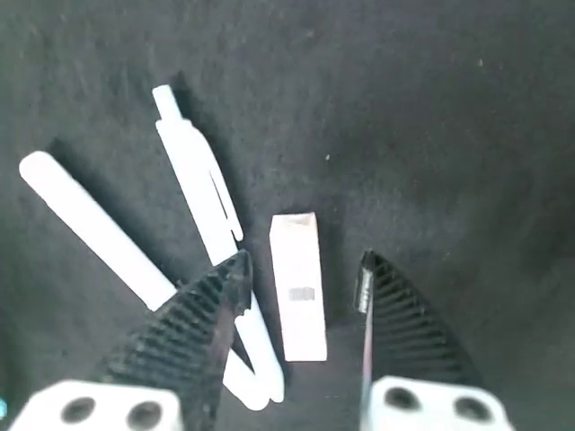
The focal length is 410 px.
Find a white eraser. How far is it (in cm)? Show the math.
Pixel: (299, 297)
Opposite edges: (276, 289), (321, 286)
Apparent span = √((321 - 276)² + (289 - 286)²) = 45 px
Real span ≈ 1.6 cm
Distance from the camera = focal length × real span / apparent span = 410 × 1.6 / 45 = 14.6 cm
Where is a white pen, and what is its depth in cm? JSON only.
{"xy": [190, 176], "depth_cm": 14.2}
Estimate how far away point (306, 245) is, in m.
0.142
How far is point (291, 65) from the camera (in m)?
0.131
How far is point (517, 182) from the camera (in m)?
0.144
